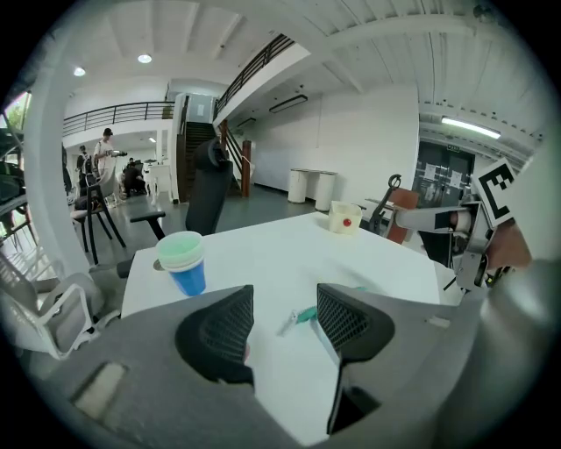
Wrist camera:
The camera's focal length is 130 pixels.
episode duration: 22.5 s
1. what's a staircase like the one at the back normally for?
It's for walking between floors.
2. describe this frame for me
A fisheye wrist view shows gripper fingers over a white table with some small items on it, inside a large white-walled room with a staircase and people in the background.
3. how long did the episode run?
22.5 s
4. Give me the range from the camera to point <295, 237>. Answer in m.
0.45 m.
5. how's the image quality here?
Bright but a bit soft, with dark fisheye corners
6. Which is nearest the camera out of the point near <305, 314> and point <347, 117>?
The point near <305, 314>.
